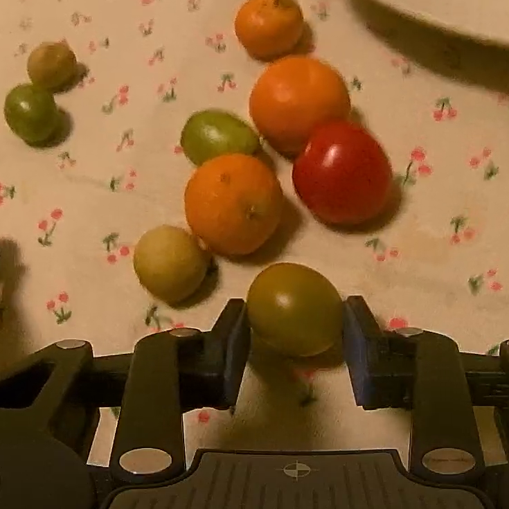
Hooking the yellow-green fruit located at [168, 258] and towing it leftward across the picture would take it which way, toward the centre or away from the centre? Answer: Away from the centre.
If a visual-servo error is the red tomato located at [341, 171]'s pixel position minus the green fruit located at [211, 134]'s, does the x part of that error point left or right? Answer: Right.
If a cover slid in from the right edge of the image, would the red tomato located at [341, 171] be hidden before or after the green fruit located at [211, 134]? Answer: Before.
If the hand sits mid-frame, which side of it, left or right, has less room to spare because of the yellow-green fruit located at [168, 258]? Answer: Left.
